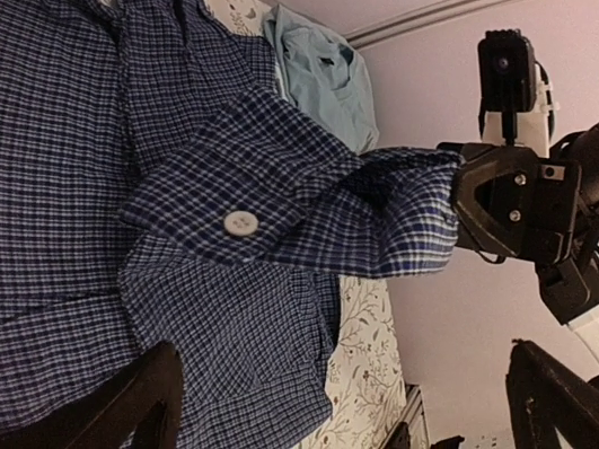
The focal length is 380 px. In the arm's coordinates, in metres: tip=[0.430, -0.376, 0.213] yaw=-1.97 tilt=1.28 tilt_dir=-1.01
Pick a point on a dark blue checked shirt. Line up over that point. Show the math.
Dark blue checked shirt: pixel (140, 126)
Spot straight below the gripper: (54, 324)
Gap right in the picture ≈ 0.027 m
Gap up in the picture ≈ 0.152 m
Picture right, in the arm's axes = (cos(yaw), sin(yaw)) = (cos(-1.97), sin(-1.97)) = (-0.389, -0.921)
Picture up, in the arm's axes = (-sin(yaw), cos(yaw)) = (0.921, -0.389)
Move = gap right · picture right + gap up · picture up = 0.027 · (-0.389, -0.921) + 0.152 · (0.921, -0.389) = (0.129, -0.084) m
New position = tip + move = (0.430, -0.376) + (0.129, -0.084) = (0.559, -0.460) m
Length of the move = √(0.129² + (-0.084)²) = 0.154 m
Lined up to begin with (within 0.02 m)? 0.154 ≥ 0.02, so no
